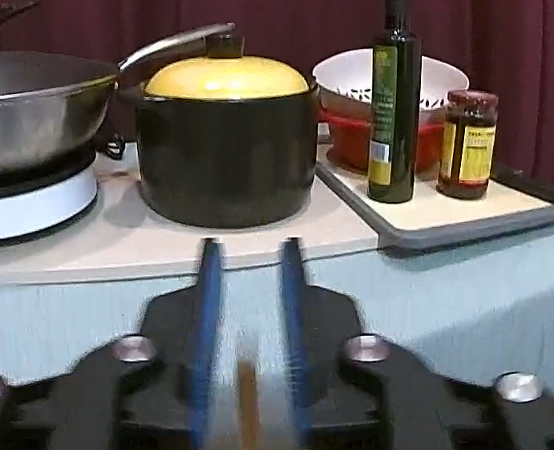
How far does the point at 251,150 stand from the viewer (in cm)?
51.9

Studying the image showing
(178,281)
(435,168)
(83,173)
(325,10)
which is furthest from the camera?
(325,10)

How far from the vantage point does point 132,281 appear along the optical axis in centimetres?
46.2

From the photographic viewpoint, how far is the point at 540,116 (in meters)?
0.86

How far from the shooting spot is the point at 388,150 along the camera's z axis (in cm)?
56.4

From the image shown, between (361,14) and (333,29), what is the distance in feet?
0.22

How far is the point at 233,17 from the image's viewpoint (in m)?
0.80

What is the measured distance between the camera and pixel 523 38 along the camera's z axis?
800 millimetres

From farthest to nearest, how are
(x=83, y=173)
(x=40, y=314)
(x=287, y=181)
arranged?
(x=287, y=181) → (x=83, y=173) → (x=40, y=314)

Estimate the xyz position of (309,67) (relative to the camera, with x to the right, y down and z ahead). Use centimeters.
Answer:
(6.3, -29.1, 88.8)

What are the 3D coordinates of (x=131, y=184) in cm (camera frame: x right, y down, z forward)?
(-19.7, -5.1, 64.9)

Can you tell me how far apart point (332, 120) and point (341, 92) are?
4.3cm

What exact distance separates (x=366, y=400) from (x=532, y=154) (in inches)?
37.80

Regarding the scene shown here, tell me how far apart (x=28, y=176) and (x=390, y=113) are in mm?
401

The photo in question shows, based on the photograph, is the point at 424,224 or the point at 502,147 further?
the point at 502,147

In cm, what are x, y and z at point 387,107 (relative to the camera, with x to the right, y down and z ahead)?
(12.8, -13.2, 54.4)

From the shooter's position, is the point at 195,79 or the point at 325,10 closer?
the point at 195,79

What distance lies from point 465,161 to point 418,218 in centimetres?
10.2

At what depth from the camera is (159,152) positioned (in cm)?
53.2

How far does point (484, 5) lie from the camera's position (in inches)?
34.13

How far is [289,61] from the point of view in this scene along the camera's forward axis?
0.87 meters

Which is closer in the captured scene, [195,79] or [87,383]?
[87,383]

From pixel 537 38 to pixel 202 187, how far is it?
697mm
